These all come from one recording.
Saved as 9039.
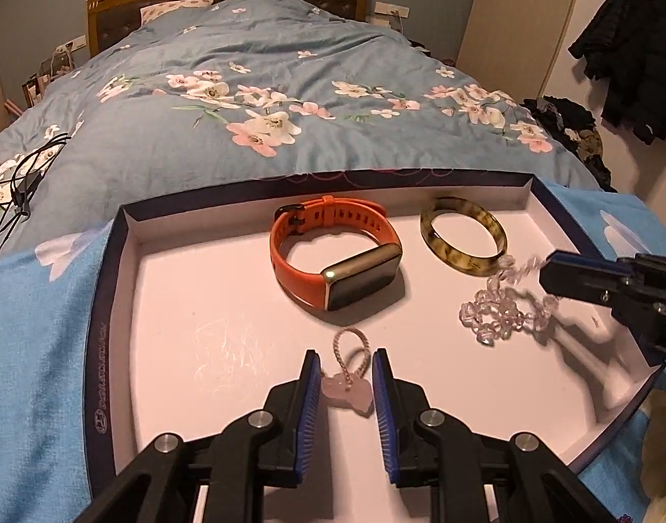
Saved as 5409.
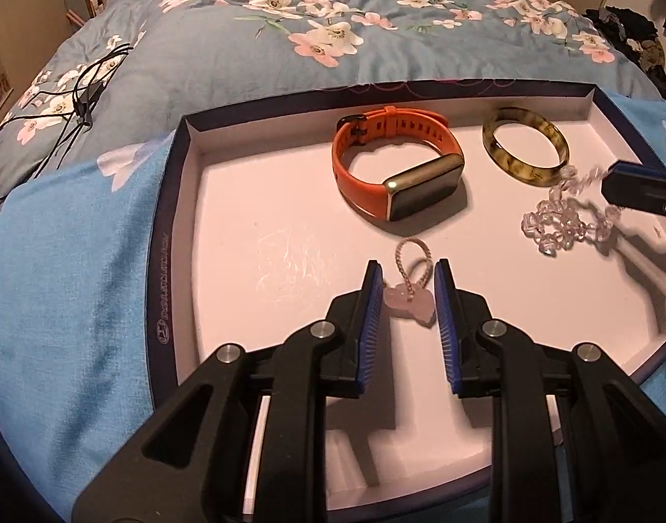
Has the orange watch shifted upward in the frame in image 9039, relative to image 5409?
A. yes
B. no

B

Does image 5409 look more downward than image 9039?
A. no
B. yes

B

